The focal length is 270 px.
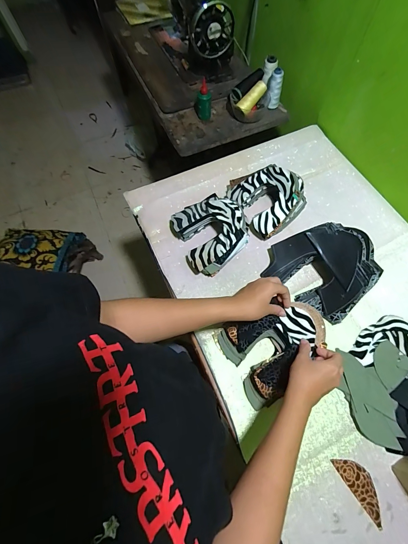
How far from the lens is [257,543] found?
0.987 ft

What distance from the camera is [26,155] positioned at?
1.618 metres

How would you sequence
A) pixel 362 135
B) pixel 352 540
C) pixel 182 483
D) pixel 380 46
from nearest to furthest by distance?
pixel 182 483, pixel 352 540, pixel 380 46, pixel 362 135

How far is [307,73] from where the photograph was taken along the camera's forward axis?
29.85 inches

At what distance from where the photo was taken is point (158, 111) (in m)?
0.821

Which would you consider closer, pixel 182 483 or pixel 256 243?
pixel 182 483

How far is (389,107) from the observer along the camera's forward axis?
570 millimetres

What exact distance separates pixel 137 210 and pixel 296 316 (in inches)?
17.75

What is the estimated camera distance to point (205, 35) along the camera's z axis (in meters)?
0.716

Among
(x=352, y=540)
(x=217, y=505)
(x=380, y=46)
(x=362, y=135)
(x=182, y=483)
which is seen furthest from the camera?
(x=362, y=135)

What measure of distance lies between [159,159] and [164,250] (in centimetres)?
122.4

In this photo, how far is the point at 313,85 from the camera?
2.473 ft

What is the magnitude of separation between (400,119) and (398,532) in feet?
2.515

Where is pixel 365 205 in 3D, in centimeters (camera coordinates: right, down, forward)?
(42.5, -17.8, 67.8)

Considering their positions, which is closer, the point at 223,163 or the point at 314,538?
the point at 314,538

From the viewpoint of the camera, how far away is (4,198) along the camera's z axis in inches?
61.12

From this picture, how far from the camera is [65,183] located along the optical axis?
5.279ft

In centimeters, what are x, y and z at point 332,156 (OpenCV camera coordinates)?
(37.2, -33.6, 73.8)

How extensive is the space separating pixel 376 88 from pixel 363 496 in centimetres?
81.8

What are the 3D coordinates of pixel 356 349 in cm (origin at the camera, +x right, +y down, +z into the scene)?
(30.8, 15.2, 54.7)

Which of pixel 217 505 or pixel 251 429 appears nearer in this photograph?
pixel 217 505

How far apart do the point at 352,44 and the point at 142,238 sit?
47.11 inches

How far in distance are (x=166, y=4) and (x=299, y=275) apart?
1.150 metres
